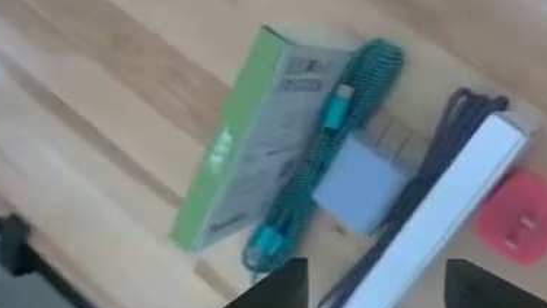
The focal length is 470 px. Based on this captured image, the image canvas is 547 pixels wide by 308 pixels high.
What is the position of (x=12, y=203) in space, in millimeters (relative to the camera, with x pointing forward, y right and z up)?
(449, -231, -46)

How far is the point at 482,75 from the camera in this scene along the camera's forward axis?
0.237 m

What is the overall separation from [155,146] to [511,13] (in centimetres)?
24.7

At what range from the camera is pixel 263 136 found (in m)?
0.226

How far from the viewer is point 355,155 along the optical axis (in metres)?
0.250

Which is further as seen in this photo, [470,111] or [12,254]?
[12,254]

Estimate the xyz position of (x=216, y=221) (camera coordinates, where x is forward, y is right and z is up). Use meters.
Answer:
(0.240, -0.028, -0.034)

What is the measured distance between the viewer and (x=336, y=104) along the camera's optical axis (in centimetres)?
26.1

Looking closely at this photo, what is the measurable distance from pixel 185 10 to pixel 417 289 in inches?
9.08

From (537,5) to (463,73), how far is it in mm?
47

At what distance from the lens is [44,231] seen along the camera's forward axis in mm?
433

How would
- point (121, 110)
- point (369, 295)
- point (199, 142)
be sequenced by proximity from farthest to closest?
point (121, 110) > point (199, 142) > point (369, 295)

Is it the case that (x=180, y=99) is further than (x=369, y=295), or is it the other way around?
(x=180, y=99)

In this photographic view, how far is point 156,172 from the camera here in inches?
14.09

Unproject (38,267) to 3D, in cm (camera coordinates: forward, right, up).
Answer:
(44.6, -21.0, -10.4)

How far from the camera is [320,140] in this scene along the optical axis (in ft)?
0.892

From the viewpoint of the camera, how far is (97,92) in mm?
376

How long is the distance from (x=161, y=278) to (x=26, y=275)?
16.4 cm

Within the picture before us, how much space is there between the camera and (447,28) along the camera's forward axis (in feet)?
0.798

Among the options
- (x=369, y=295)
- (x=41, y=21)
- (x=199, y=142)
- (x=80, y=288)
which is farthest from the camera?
(x=80, y=288)

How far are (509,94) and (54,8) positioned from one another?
0.330 meters

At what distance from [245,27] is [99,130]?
5.94 inches
